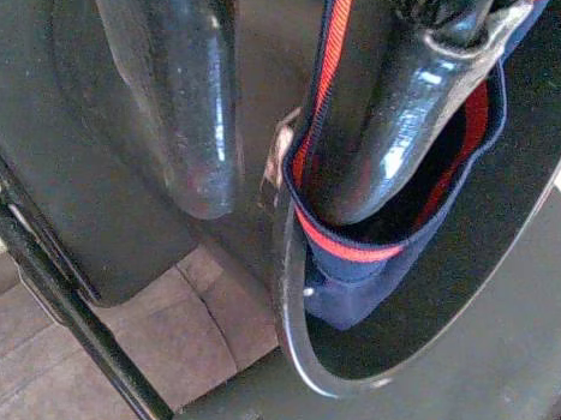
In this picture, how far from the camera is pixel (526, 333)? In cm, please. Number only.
38.4
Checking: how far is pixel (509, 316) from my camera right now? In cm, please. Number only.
38.7
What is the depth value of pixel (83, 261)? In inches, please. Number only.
14.9
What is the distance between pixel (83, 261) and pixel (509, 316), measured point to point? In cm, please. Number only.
34.6
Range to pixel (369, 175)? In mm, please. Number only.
79
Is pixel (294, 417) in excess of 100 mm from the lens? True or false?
true
